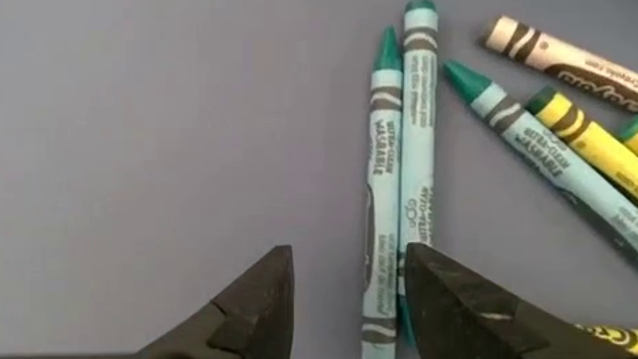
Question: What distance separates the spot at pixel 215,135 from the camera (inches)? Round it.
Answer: approx. 5 inches

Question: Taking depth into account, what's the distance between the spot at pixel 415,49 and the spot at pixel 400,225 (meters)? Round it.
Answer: approx. 0.05 meters

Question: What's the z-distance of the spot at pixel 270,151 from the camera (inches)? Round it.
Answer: approx. 5 inches

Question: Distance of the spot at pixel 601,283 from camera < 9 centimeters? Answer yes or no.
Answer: no

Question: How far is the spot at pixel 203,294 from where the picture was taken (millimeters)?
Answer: approx. 125 millimeters

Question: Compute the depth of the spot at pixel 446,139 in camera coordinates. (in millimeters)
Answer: approx. 125 millimeters

